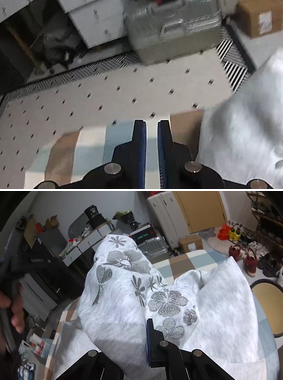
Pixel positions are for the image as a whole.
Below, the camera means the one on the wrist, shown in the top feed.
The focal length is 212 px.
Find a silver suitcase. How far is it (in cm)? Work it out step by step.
Position in the image: (173, 25)
Edges: (128, 37), (221, 15)
Size in pixels = √((221 − 128)² + (37 − 15)²) = 96 px
Physical size ≈ 47.7 cm
Distance = focal length × physical size / size in pixels = 212 × 47.7 / 96 = 105.3 cm
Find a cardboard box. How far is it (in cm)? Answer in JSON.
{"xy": [261, 15], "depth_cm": 97.6}
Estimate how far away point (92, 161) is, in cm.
32.2
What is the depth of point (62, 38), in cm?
129.0
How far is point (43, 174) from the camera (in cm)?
32.0
